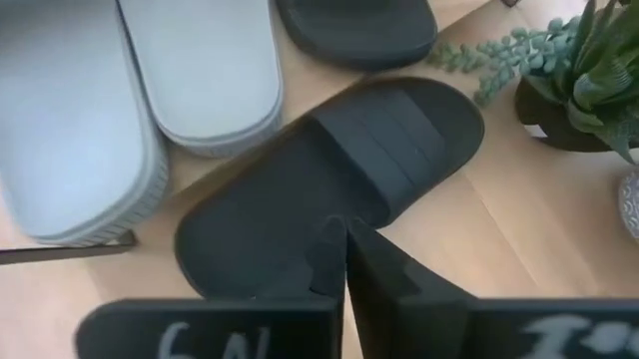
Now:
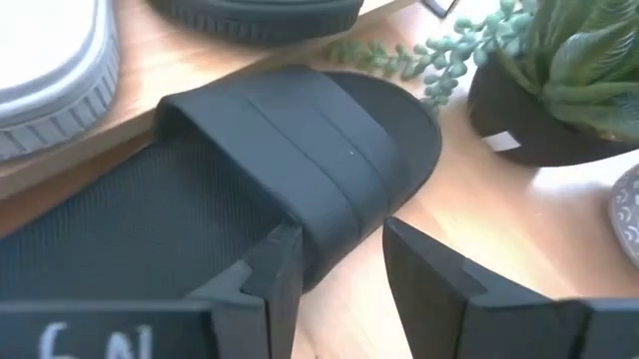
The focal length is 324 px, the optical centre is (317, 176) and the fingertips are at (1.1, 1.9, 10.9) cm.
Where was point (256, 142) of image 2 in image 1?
[363, 142]
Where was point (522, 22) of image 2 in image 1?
[560, 47]
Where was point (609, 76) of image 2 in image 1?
[614, 98]
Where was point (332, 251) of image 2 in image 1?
[397, 208]
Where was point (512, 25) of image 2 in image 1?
[553, 46]
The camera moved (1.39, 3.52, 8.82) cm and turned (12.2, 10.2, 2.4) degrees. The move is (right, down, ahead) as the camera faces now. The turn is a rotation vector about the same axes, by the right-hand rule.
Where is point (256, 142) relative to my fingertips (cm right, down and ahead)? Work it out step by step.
Match in image 1: (363, 142)
Lens distortion: small
With the camera's turn undone = (363, 142) rotated by (-12.2, -10.2, -2.4) degrees = (305, 211)
Shift in y = 211 - 142 = 69 px
Pixels from centre = 211 - 176 = 35 px
Depth = (focal length * move down - pixels from centre * move ahead) / shift = (324 * 3.52 - 35 * 8.82) / 69 = (1140.48 - 308.7) / 69 = 831.78 / 69 = 12.1 cm
Right of the camera = (x - centre x) * depth / focal length = (256 - 317) * 12.1 / 324 = -2.3 cm
Down from the camera = (y - centre y) * depth / focal length = (142 - 176) * 12.1 / 324 = -1.3 cm
From the fingertips = (right, down, depth) - fingertips = (-2.3, -1.3, 12.1) - (1.1, 1.9, 10.9) = (-3.4, -3.2, 1.2) cm
Would the fingertips close on that exact spot? no
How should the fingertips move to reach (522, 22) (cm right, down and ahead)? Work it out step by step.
Match in image 1: (560, 47)
Lens distortion: small
With the camera's turn undone = (560, 47) rotated by (-12.2, -10.2, -2.4) degrees = (466, 123)
Shift in y = 123 - 22 = 101 px
Pixels from centre = 123 - 176 = -53 px
Depth = (focal length * move down - pixels from centre * move ahead) / shift = (324 * 3.52 - (-53) * 8.82) / 101 = (1140.48 - (-467.46)) / 101 = 1607.94 / 101 = 15.9 cm
Right of the camera ~ 10.2 cm
Down from the camera ~ -7.7 cm
From the fingertips = (right, down, depth) - fingertips = (10.2, -7.7, 15.9) - (1.1, 1.9, 10.9) = (9.1, -9.6, 5.0) cm
Would the fingertips close on that exact spot? no
